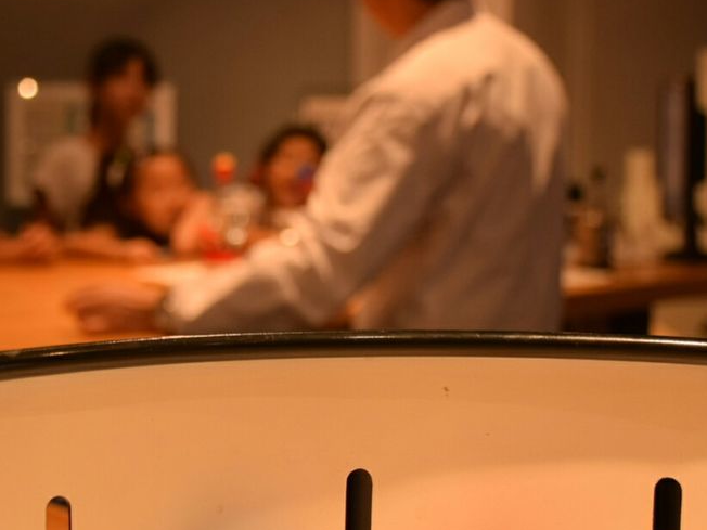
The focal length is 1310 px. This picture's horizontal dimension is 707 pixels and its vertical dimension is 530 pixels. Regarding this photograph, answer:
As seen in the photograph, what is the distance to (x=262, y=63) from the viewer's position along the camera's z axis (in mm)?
5268

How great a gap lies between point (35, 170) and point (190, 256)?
93.2 inches

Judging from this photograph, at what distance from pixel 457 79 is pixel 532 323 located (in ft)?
1.27

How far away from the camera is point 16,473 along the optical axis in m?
0.59

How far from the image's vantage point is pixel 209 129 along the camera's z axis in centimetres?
529

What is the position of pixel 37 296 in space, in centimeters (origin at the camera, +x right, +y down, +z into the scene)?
(-59, 6, 240)

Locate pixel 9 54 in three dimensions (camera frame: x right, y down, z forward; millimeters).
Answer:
(-1368, -835, 5170)

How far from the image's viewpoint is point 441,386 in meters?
0.68

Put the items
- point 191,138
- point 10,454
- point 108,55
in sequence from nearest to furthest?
point 10,454 < point 108,55 < point 191,138

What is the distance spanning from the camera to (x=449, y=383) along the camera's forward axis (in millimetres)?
676

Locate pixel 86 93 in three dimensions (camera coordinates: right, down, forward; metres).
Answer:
(-1.06, -0.68, 5.16)

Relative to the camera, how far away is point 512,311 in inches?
72.1

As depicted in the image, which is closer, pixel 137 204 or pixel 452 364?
pixel 452 364

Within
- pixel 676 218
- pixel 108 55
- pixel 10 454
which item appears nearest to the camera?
pixel 10 454

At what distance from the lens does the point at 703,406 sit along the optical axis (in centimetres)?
67

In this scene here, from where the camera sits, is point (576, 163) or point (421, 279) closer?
point (421, 279)

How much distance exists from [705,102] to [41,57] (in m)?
2.67

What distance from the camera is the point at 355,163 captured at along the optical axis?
167 cm

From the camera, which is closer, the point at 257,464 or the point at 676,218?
the point at 257,464

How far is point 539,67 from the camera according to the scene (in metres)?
1.79

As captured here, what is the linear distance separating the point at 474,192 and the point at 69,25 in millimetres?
3788

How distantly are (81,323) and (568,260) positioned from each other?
5.35 feet

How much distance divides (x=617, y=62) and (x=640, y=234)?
1.99 meters
